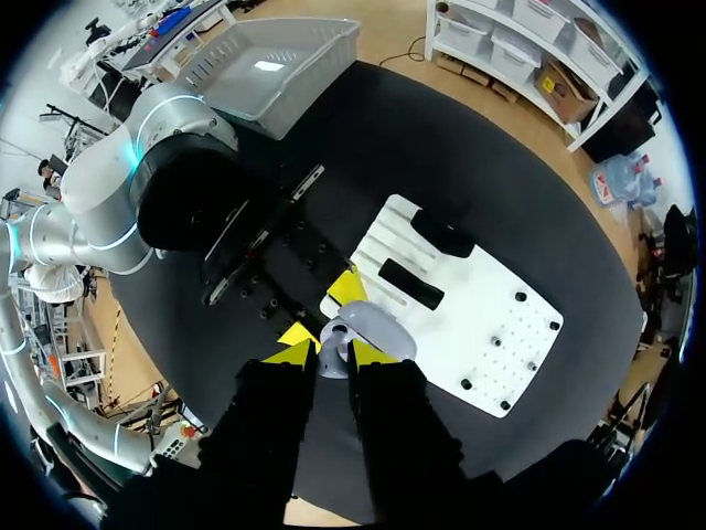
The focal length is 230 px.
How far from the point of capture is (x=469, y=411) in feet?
0.704

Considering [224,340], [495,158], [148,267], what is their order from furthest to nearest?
1. [148,267]
2. [224,340]
3. [495,158]

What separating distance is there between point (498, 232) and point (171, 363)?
0.541 m

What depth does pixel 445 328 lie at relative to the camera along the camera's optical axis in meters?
0.229

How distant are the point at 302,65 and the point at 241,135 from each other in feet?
0.511

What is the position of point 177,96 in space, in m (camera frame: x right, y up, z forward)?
(-0.167, 0.166, 0.153)

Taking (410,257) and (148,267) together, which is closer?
(410,257)

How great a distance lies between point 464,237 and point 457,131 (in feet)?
0.534

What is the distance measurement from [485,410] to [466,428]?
0.039m

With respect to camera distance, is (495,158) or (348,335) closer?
(348,335)

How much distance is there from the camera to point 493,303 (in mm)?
221

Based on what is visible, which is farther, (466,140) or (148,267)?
(148,267)

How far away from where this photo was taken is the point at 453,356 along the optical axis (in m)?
0.223

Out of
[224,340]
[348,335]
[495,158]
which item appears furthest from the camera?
[224,340]

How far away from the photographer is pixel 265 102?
0.315 metres

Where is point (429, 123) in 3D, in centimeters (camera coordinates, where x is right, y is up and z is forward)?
(12.2, 18.2, 26.1)

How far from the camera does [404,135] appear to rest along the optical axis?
0.874 ft

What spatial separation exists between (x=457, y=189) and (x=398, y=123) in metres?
0.118

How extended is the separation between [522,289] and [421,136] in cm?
23.1

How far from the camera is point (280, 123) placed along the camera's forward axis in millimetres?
268

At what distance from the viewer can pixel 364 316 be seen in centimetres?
11.2

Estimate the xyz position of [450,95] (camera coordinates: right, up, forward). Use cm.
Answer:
(65.2, 94.7, 100.7)

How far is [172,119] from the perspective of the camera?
13.8 centimetres
